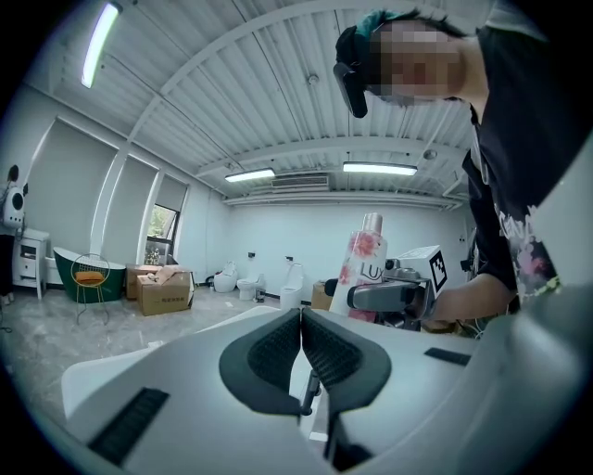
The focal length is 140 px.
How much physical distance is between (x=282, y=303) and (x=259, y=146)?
2.96 metres

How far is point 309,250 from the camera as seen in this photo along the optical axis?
3.29 meters

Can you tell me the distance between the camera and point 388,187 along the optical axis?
9.279ft

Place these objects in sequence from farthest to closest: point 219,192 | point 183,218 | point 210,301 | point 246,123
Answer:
point 219,192, point 183,218, point 210,301, point 246,123

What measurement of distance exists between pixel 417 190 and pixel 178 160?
17.273 ft

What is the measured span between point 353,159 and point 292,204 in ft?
6.11

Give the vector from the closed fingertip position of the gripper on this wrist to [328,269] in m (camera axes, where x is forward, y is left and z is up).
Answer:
(2.991, -0.685, -0.670)

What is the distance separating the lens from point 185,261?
2.82 meters

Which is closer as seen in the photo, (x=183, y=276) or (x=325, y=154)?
(x=183, y=276)

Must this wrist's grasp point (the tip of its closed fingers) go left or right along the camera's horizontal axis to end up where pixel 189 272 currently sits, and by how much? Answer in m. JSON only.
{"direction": "left", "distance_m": 1.701}

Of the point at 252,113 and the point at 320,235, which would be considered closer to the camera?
the point at 252,113

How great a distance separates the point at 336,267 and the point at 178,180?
4.25 m

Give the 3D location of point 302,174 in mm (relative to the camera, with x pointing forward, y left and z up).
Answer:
(2705, -94, 1278)

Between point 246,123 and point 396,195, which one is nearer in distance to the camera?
point 246,123

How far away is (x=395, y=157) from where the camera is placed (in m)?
1.89

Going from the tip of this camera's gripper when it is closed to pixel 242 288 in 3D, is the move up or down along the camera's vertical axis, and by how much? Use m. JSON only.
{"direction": "down", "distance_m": 1.078}

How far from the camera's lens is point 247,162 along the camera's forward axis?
2.29 m

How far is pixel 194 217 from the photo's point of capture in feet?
9.88

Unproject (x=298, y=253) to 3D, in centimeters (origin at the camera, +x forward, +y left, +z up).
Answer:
(333.6, -2.2, -38.5)

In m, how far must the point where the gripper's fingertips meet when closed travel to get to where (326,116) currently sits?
2.13

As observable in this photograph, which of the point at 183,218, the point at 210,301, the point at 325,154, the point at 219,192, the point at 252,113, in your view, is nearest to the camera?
the point at 252,113

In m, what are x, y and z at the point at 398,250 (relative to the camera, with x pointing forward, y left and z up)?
(2.755, -2.270, -0.277)

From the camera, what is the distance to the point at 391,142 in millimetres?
1553

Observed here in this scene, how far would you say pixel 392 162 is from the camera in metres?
2.04

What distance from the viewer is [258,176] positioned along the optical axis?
2.51 meters

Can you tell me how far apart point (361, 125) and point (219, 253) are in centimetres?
432.7

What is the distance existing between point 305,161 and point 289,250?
2.01m
